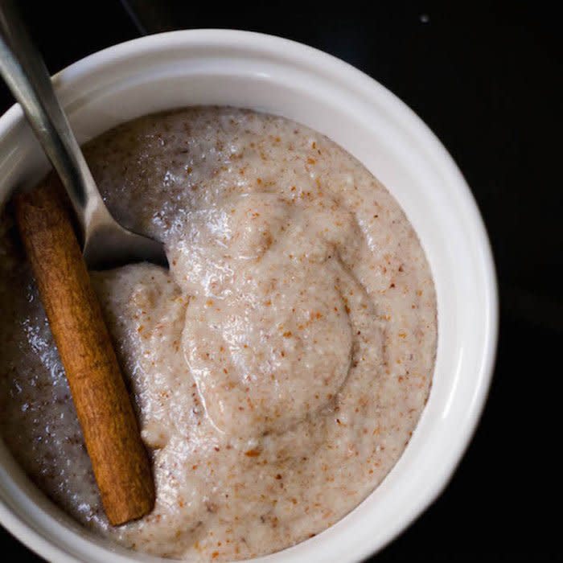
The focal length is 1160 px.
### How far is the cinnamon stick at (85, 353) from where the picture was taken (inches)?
9.4 inches

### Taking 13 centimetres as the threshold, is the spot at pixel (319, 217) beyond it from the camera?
yes

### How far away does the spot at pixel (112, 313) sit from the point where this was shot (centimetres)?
24.8 centimetres

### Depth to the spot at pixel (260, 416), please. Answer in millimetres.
238 millimetres

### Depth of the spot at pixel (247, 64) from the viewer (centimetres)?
24.7 centimetres

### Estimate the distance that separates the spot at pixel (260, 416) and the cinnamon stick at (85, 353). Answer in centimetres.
3.8 centimetres

